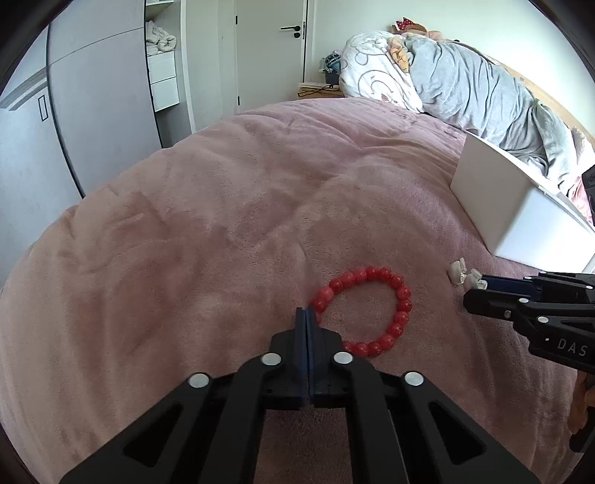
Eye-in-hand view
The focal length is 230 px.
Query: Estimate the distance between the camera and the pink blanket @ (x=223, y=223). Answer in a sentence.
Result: The pink blanket @ (x=223, y=223) lies at roughly 174 mm from the camera.
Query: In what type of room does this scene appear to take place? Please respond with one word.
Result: Bedroom
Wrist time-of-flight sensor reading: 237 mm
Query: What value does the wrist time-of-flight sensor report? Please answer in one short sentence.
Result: The wrist time-of-flight sensor reports 237 mm.
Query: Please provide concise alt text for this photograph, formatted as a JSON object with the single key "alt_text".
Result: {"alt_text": "A black gripper reaches toward a loop of red beads on a soft pink covering, with a white box to the right and a bedroom in the background."}
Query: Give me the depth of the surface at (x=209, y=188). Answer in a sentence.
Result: The distance between the lens and the surface at (x=209, y=188) is 195 mm.
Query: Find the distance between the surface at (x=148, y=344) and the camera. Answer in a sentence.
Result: The range from the camera to the surface at (x=148, y=344) is 105 mm.
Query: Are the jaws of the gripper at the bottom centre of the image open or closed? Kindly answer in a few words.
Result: The jaws appear closed.
